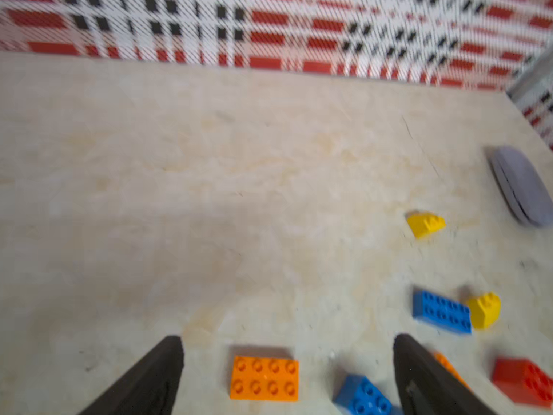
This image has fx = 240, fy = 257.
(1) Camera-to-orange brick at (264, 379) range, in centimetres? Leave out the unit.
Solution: 22.8
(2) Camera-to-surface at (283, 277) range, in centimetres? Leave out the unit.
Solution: 29.6
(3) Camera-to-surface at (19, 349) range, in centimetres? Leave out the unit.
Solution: 22.9
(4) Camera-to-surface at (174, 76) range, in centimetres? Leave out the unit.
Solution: 42.8
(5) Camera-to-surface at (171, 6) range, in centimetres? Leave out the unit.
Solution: 40.6
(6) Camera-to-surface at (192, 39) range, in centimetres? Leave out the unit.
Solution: 45.4
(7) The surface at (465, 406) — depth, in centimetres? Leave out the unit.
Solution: 5.9
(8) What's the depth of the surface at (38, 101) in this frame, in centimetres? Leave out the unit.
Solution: 35.8
